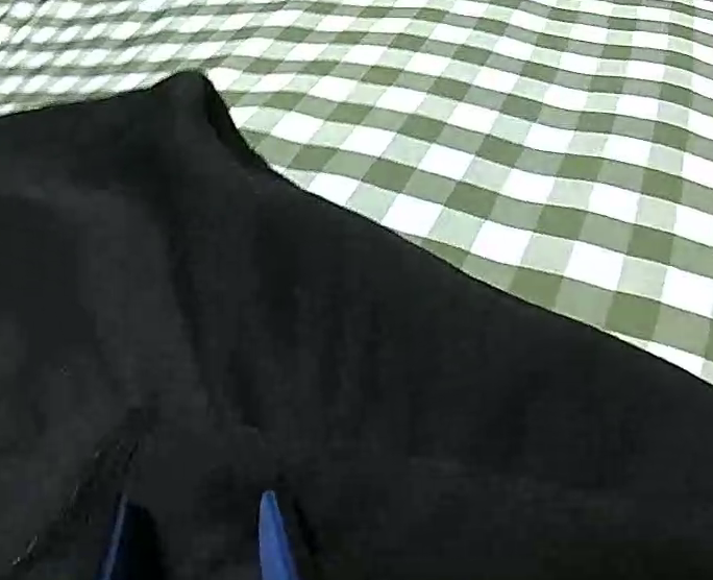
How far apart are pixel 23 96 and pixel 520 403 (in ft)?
1.074

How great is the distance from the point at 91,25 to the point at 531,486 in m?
0.389

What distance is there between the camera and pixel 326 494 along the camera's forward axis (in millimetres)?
115

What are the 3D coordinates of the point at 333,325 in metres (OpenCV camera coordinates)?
(-0.005, 0.008, 0.135)

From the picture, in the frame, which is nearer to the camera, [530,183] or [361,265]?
[361,265]

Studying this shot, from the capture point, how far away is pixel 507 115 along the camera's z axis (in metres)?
0.225

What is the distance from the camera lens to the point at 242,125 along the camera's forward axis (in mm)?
237

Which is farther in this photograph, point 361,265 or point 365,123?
point 365,123

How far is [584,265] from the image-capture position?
0.176 metres

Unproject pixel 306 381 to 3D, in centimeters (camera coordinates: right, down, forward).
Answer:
(-1.0, 1.9, 13.1)

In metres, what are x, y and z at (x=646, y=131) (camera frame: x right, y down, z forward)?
(0.107, -0.057, 0.211)

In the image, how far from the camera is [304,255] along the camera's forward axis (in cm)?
14.3

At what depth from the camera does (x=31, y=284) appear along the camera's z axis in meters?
0.162

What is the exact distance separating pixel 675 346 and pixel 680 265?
0.030 metres

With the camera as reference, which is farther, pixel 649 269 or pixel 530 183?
pixel 530 183

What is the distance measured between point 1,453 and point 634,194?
0.199 meters

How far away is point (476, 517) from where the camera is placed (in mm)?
107

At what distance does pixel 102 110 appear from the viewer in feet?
0.629

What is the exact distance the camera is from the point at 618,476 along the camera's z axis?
0.107 m

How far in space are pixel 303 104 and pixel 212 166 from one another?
0.094 meters

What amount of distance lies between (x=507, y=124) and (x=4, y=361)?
0.182m

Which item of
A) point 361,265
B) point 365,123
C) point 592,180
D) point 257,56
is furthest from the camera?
point 257,56

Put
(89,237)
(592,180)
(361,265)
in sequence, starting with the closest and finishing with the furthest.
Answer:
(361,265) < (89,237) < (592,180)
